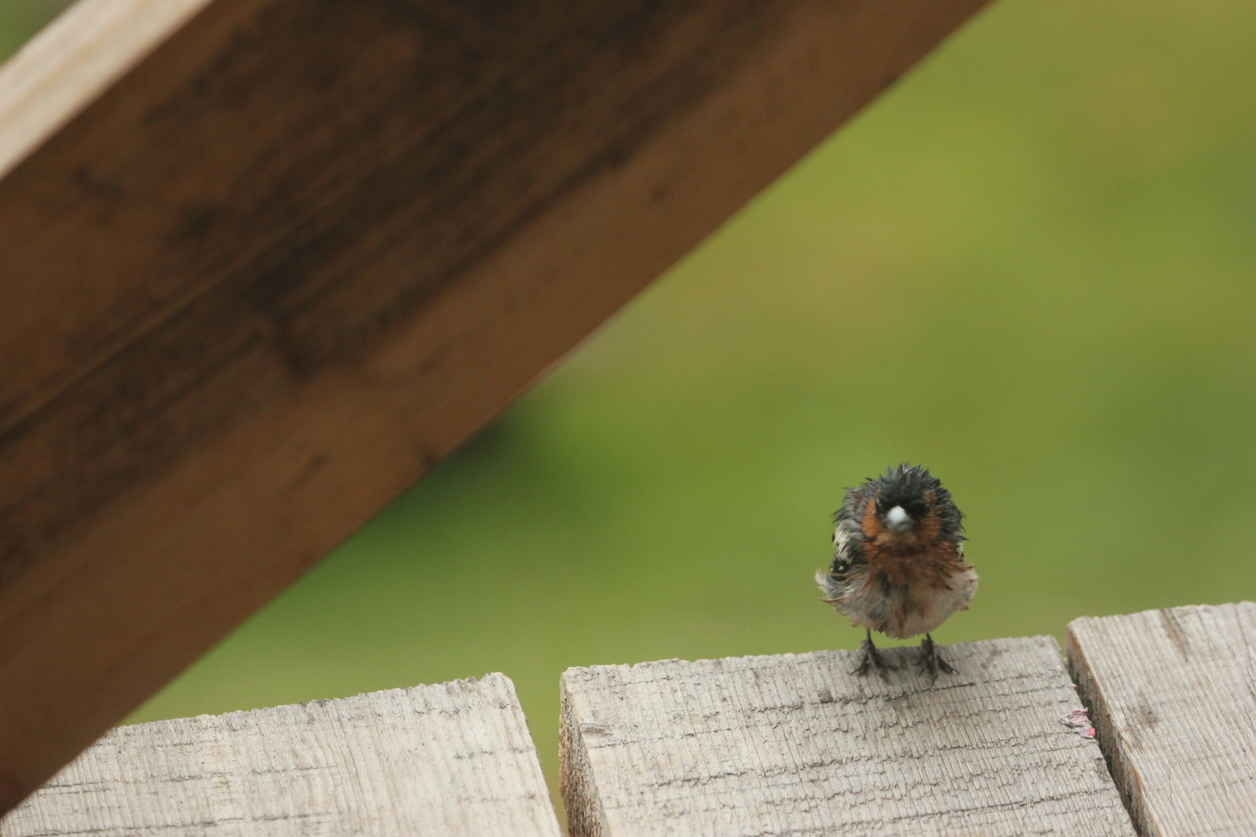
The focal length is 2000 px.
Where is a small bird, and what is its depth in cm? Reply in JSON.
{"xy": [898, 564], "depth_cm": 73.5}
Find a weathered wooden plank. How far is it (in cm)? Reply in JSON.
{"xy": [833, 748], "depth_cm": 55.0}
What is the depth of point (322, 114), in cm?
38.3
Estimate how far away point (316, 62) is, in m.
0.38
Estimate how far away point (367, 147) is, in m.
0.39
